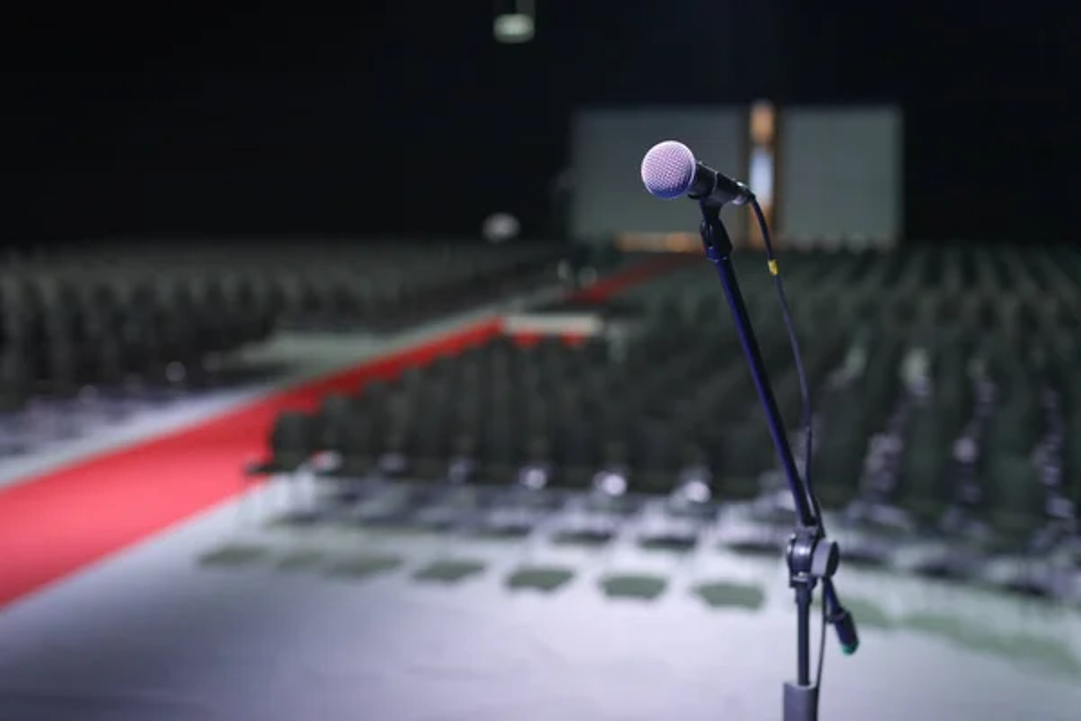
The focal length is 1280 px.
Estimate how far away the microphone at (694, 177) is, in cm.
220.2
